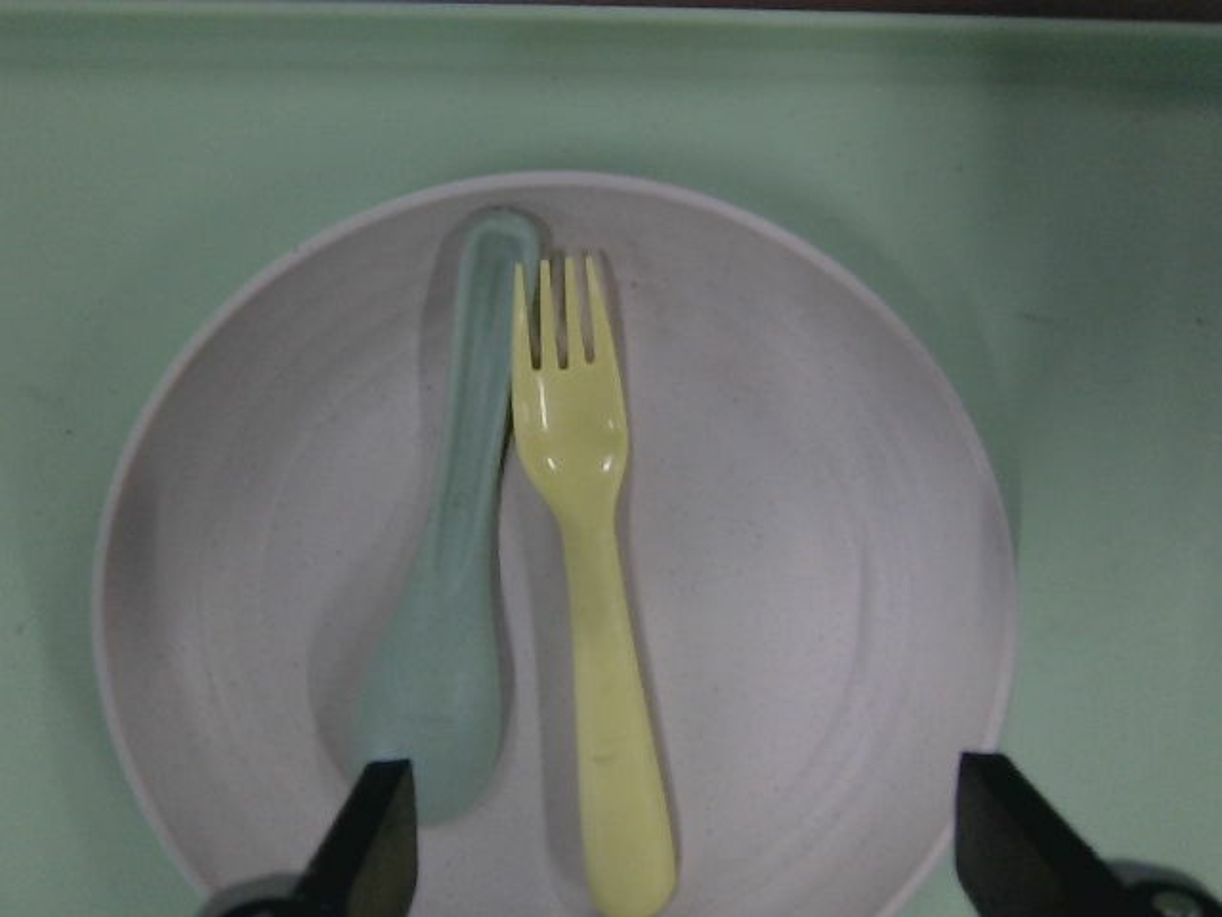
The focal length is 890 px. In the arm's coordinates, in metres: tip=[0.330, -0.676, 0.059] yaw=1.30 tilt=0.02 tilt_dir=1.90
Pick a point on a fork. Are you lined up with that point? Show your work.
Fork: at (569, 421)
Where the gripper would land: (659, 671)
Offset right in the picture ≈ -0.020 m
Offset up in the picture ≈ 0.063 m
Picture right, in the arm's axes = (cos(yaw), sin(yaw)) = (cos(1.30), sin(1.30)) = (0.267, 0.964)
Picture up, in the arm's axes = (-sin(yaw), cos(yaw)) = (-0.964, 0.267)
Move = offset right × picture right + offset up × picture up = -0.020 × (0.267, 0.964) + 0.063 × (-0.964, 0.267) = (-0.066, -0.002) m
Target = tip + move = (0.330, -0.676) + (-0.066, -0.002) = (0.264, -0.678) m
Length of the move = √((-0.066)² + (-0.002)²) = 0.066 m
Lined up (within 0.02 m)? 0.066 ≥ 0.02, so no
